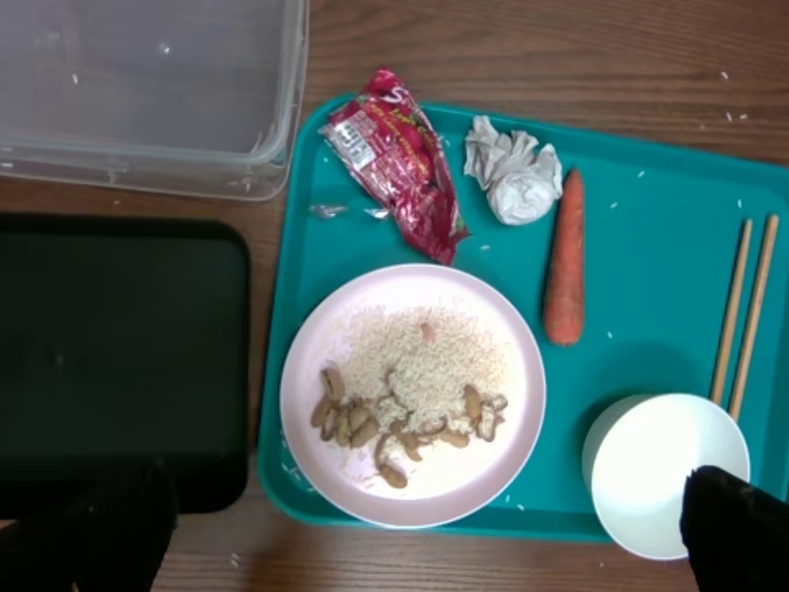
> Suppose the picture is rotated 360 degrees. Which side of the gripper would the carrot then be on, right or left?
right
> Picture this frame reflected across its vertical center line. On which side of the carrot, right or left, does the red wrapper land?
right
> Poking the teal tray near 664,214 so it moves toward the image's vertical centre line: right or left side?
right
